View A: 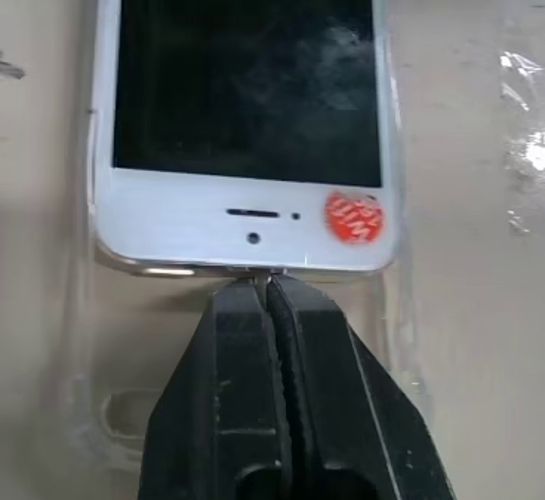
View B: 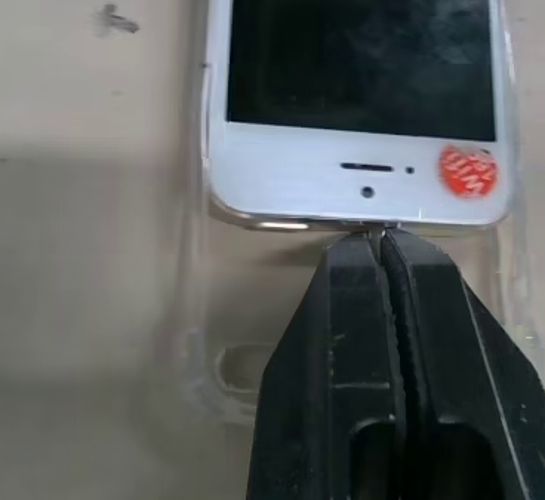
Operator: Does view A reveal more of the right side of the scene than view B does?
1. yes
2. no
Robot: 1
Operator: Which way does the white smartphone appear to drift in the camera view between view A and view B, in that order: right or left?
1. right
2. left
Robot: 1
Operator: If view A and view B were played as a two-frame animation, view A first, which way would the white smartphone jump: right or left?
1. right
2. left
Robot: 1
